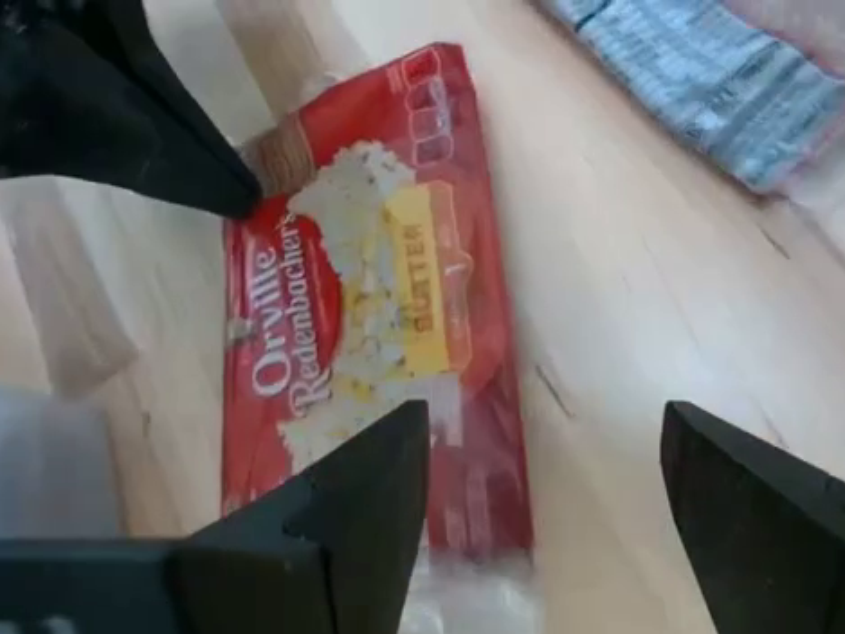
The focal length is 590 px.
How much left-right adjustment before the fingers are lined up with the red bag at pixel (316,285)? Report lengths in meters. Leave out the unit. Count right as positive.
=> -0.066
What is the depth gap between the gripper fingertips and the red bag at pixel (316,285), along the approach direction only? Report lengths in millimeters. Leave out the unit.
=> 83
